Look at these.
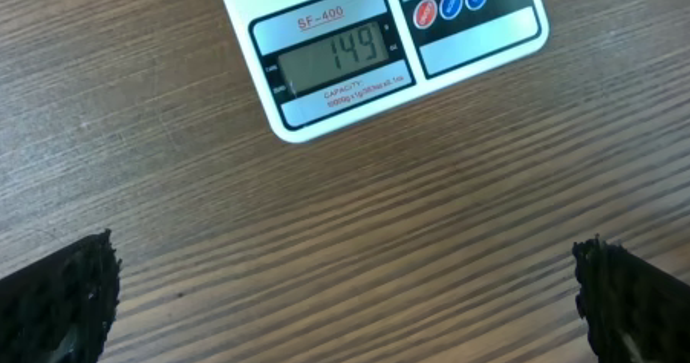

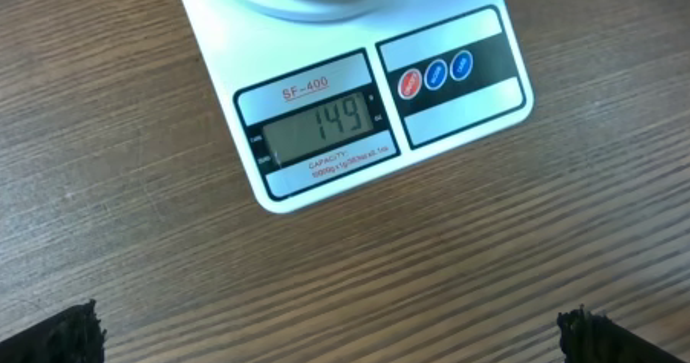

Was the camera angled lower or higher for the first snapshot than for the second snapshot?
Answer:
Lower.
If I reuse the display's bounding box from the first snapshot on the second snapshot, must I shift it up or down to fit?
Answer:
Down.
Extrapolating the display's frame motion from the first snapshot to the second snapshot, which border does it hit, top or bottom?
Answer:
Bottom.
